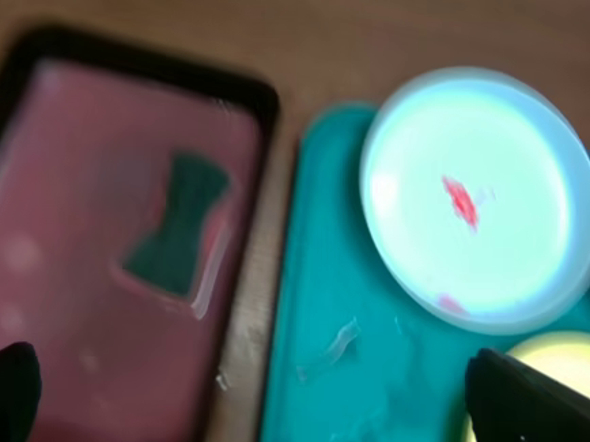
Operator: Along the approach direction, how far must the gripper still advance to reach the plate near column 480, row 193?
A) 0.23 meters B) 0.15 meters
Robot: A
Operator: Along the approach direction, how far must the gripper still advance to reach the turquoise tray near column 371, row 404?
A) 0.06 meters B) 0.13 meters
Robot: B
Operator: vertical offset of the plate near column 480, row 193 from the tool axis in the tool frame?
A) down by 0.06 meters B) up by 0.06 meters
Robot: A
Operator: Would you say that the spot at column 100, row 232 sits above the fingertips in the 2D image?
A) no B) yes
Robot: B
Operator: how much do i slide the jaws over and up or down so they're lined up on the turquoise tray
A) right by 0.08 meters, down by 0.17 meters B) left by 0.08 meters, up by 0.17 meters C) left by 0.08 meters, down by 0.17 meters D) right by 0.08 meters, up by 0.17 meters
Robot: A
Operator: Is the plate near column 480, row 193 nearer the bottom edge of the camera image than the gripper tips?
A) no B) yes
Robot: A
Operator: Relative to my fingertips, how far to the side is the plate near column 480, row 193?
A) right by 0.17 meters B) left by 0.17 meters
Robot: A
